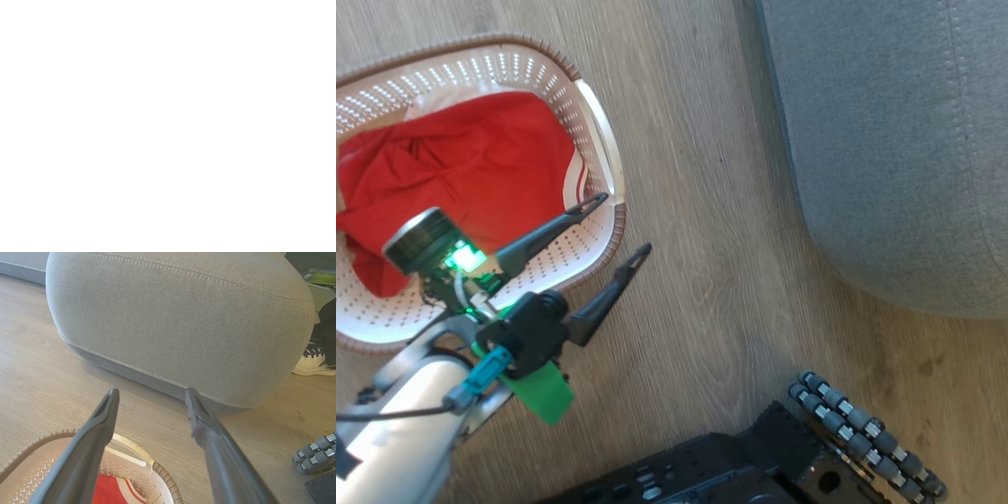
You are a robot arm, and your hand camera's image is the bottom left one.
Q: Tell which is farther away: the point at (286, 351) or the white shoe at (314, 365). Return JSON.
A: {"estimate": "white shoe at (314, 365)"}
Q: Estimate how far from the lens the point at (53, 459) is. Use inches. Return JSON.
A: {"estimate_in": 10.0}
Q: Report the depth difference of the point at (140, 414) with respect to the point at (47, 446). Use inches. Return JSON.
A: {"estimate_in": 8.8}
Q: Estimate the real-world distance between the point at (53, 459) and the white shoe at (314, 365). Use inches. Return JSON.
A: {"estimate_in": 35.9}
Q: How far from the camera would you say the point at (275, 365) is? Use inches. Return JSON.
A: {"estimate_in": 12.0}
Q: what is distance between the point at (47, 446) and the point at (141, 351)
Use inches. Return JSON.
A: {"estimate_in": 9.3}
